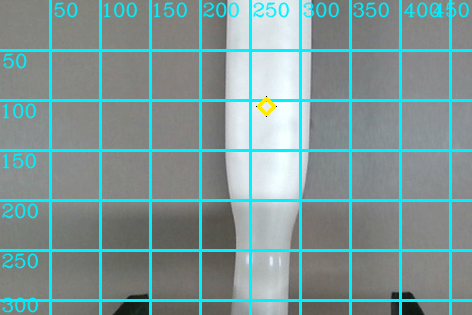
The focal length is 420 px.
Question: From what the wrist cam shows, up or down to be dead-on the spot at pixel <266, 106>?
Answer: up

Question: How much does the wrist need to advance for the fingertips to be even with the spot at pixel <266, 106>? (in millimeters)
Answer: 23

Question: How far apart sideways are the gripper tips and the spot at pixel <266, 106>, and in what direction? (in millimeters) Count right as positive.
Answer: -3

